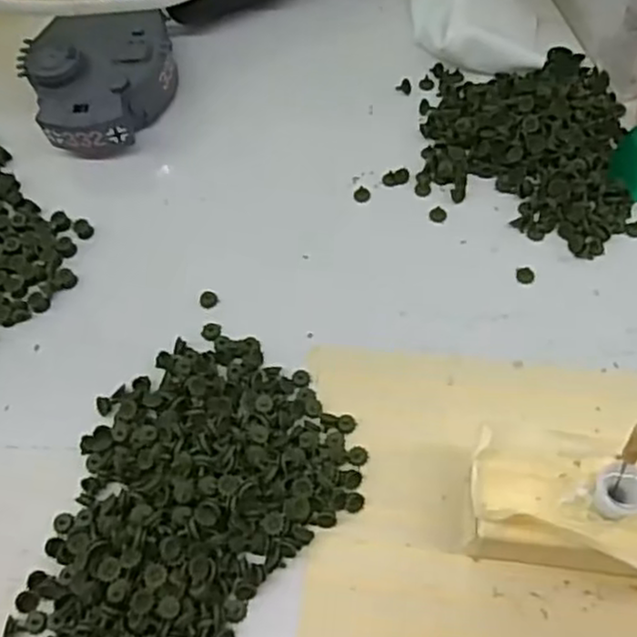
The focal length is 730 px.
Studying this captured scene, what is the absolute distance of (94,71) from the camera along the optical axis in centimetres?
32.7

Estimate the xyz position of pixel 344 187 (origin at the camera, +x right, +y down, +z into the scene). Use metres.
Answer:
(0.011, -0.058, 0.318)

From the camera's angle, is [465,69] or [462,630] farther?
[465,69]

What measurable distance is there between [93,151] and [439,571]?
23.3 centimetres

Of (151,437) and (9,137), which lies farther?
(9,137)

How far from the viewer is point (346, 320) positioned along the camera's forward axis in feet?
0.950

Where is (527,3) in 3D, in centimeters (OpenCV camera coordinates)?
(10.5, -15.9, 35.5)

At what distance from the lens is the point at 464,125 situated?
0.313m

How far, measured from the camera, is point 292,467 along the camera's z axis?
256 mm

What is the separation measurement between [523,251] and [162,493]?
16.7cm

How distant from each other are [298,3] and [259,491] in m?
0.251

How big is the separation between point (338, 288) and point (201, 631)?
0.134 metres

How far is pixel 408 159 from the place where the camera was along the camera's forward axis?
31.8cm

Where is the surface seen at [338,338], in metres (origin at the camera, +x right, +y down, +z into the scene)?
(0.008, 0.008, 0.286)

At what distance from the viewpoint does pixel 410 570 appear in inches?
9.63

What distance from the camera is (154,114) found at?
338 mm

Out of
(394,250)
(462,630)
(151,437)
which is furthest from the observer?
(394,250)

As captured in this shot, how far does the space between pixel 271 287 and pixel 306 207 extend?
0.138ft

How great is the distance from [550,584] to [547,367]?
0.076m

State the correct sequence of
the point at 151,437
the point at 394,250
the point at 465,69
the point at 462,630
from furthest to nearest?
the point at 465,69
the point at 394,250
the point at 151,437
the point at 462,630

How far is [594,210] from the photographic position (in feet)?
0.963

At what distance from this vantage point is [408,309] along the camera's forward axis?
290mm

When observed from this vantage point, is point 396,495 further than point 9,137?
No
